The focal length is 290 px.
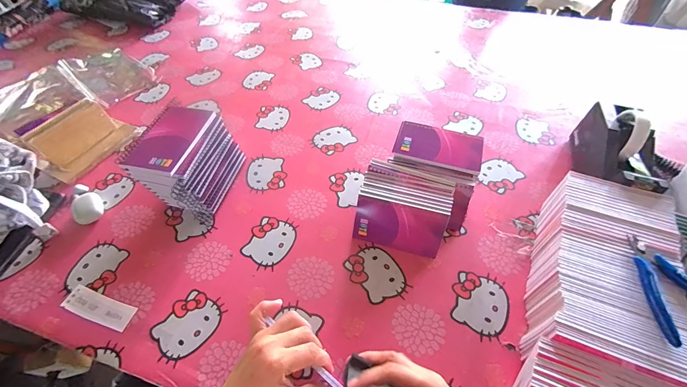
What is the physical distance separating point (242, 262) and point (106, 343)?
0.189 meters

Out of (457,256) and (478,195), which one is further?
(478,195)

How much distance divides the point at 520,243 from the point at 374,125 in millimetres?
348

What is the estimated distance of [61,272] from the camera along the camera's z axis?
437 mm

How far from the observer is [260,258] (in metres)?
0.448

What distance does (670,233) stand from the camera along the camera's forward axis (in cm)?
37.6

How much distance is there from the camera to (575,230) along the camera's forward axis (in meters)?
0.377

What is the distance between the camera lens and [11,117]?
0.647 meters

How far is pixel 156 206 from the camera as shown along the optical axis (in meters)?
0.506

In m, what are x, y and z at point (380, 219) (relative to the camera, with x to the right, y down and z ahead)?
(0.055, 0.039, 0.437)

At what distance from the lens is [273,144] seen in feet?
1.940

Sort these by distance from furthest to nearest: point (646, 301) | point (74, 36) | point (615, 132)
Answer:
point (74, 36) → point (615, 132) → point (646, 301)

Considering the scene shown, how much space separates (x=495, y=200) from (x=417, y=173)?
0.165 m

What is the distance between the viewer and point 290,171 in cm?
55.1

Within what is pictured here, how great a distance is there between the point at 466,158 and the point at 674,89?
0.683 metres

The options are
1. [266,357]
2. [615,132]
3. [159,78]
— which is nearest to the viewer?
[266,357]

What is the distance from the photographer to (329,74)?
0.742m

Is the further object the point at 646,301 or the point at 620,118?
the point at 620,118

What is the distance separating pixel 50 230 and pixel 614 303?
783mm

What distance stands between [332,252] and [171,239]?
0.849 feet

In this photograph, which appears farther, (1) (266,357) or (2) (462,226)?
(2) (462,226)

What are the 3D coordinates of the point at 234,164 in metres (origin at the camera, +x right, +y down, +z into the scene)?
(-0.199, -0.052, 0.535)

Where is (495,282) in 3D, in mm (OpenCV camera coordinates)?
(218, 128, 421)
